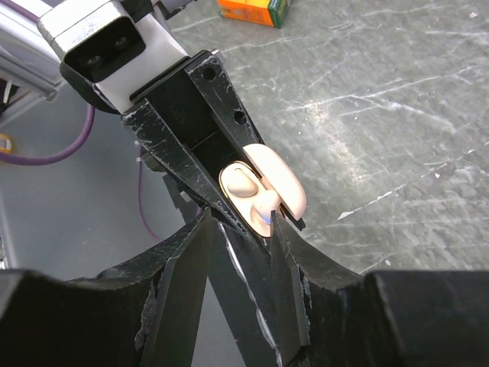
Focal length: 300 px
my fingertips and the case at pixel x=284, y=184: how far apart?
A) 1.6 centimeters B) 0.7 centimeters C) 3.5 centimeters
C)
